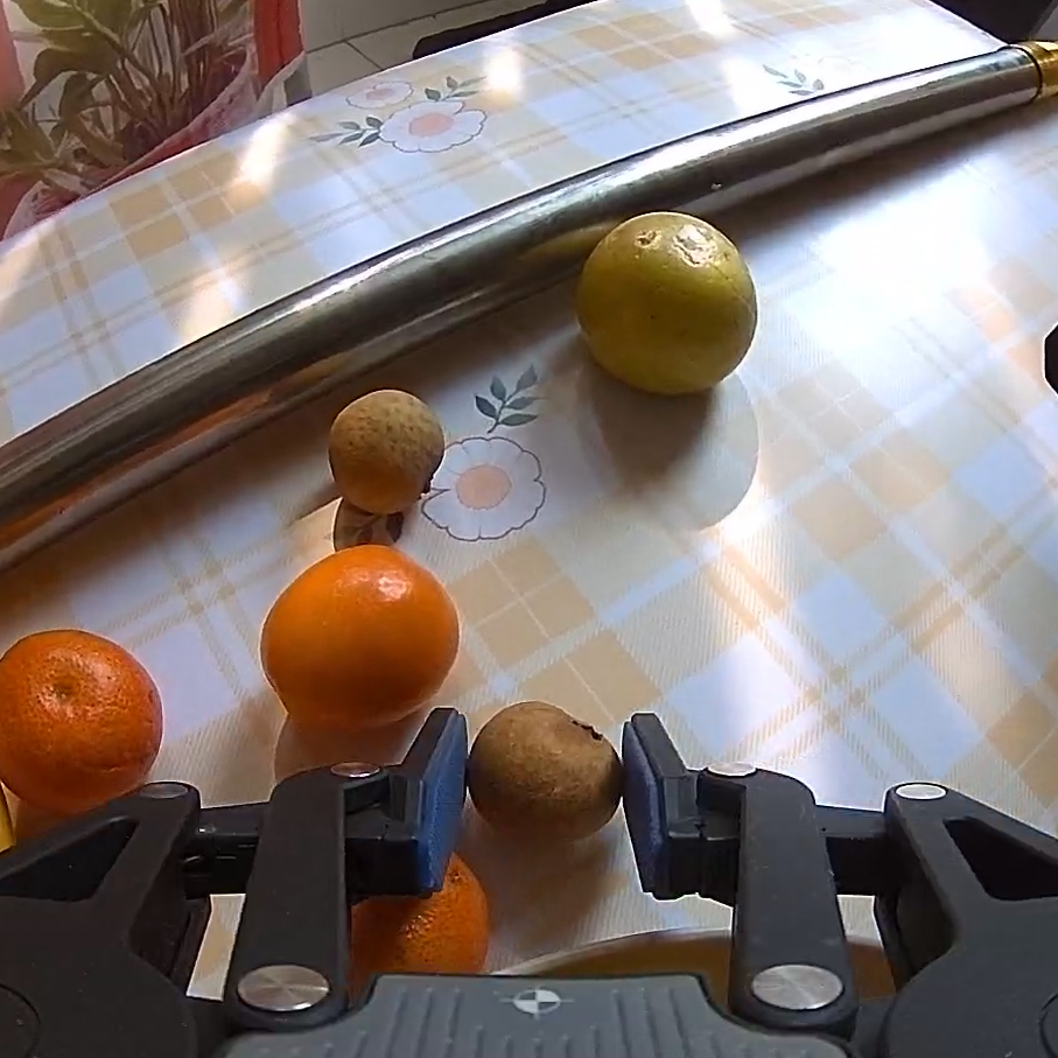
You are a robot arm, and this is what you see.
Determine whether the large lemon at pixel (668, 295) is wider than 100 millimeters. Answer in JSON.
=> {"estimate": false}
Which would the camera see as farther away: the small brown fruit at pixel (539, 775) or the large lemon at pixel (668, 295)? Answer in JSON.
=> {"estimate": "large lemon"}
